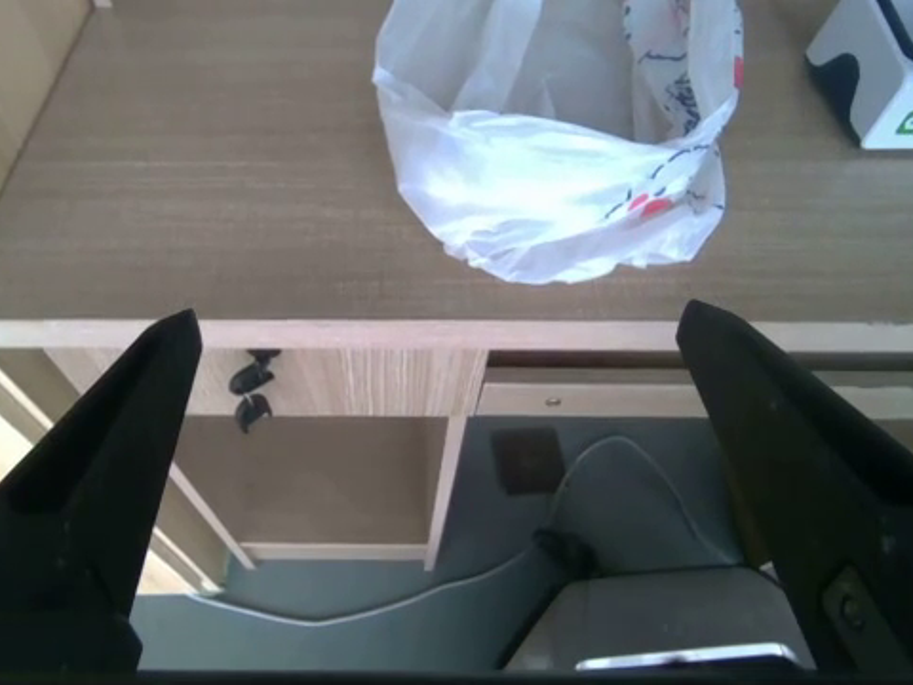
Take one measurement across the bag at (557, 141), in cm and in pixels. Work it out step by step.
Actual size ≈ 17.4 cm
Endpoints: (388, 141), (714, 141)
Size in pixels = 714 − 388 = 326 px
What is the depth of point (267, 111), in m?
0.458
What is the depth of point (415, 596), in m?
0.938
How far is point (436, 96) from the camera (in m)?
0.410
